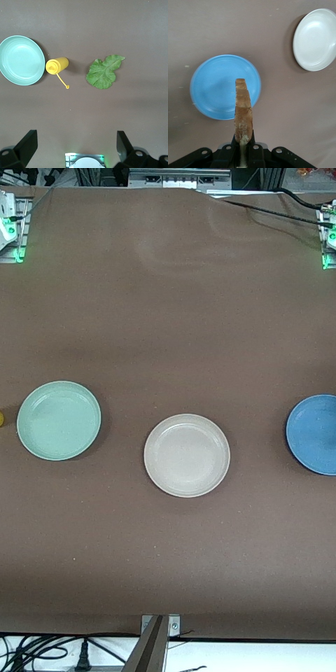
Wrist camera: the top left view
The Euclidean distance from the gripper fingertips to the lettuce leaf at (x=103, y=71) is 40 centimeters.
